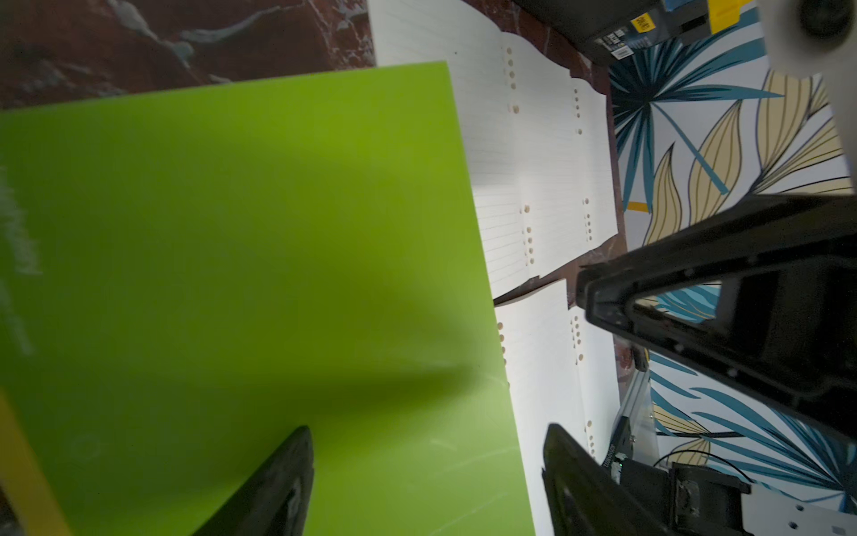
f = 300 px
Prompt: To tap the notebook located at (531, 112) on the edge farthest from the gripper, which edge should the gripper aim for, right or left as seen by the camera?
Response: Right.

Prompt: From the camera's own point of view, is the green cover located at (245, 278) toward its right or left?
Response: Left.

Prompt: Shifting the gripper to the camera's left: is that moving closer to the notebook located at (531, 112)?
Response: No.

